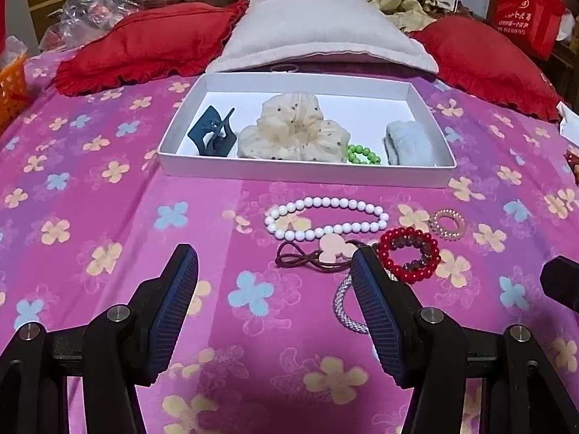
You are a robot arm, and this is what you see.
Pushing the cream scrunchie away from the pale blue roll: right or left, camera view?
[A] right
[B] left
[B]

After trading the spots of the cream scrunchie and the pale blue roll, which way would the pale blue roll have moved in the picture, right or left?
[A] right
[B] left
[B]

